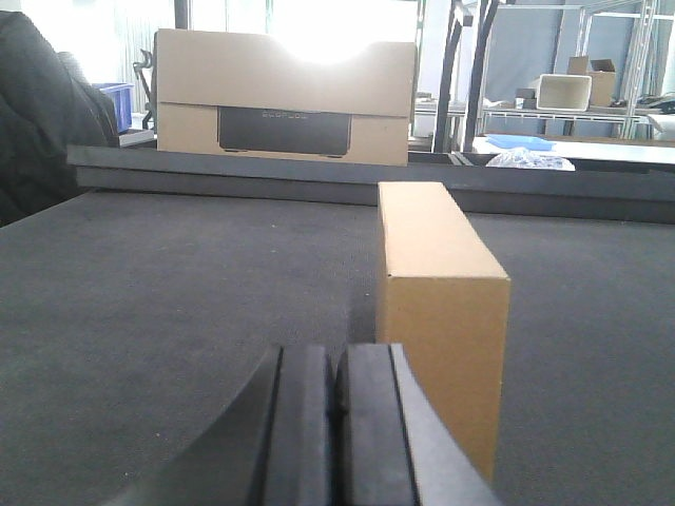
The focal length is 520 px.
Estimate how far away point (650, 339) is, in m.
0.49
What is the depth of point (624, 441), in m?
0.35
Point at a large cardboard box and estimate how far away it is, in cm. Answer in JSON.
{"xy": [235, 94], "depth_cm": 94.5}
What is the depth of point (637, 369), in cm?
43.9
